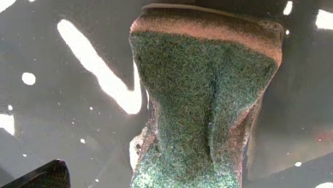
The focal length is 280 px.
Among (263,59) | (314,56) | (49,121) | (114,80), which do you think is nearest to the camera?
(263,59)

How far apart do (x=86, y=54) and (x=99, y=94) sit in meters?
0.02

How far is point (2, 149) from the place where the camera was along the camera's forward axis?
0.548 ft

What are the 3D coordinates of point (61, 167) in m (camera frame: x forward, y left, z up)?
(0.098, 0.034, -0.024)

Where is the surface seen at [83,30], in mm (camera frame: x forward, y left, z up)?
(119, 34, 26)

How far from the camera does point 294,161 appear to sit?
13.3 centimetres

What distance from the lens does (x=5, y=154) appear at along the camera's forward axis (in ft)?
0.55

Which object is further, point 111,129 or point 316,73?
point 111,129

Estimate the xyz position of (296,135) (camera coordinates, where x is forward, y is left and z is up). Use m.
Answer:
(0.124, -0.061, -0.019)

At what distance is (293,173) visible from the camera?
0.449ft

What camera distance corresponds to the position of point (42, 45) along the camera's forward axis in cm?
12.7

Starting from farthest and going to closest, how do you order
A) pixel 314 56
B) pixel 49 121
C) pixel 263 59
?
pixel 49 121 > pixel 314 56 > pixel 263 59

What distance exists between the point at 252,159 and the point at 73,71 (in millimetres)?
95

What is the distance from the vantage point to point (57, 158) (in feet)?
0.54

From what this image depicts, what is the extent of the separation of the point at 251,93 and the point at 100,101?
76mm

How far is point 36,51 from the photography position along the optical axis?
0.13 m

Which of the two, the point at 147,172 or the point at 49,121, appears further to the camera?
the point at 49,121

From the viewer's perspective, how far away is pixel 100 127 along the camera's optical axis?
14.6 cm

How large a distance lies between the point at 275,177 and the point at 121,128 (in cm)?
8.3

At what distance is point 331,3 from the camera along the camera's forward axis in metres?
0.09

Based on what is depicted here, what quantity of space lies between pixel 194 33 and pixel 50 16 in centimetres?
6.6
